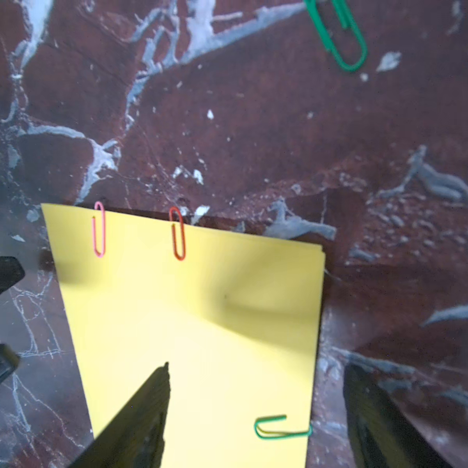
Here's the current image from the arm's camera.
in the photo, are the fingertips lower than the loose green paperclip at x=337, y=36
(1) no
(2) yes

(2) yes

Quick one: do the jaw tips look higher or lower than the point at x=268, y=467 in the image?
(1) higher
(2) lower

(1) higher

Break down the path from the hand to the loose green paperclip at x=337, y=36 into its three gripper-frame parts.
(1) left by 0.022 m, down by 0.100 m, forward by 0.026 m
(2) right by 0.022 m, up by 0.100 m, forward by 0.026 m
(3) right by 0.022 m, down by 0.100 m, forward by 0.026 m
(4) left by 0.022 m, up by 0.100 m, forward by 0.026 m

(2) right by 0.022 m, up by 0.100 m, forward by 0.026 m

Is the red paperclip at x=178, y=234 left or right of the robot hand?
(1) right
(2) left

(2) left

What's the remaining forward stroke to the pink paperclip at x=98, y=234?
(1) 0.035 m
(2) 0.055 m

(2) 0.055 m

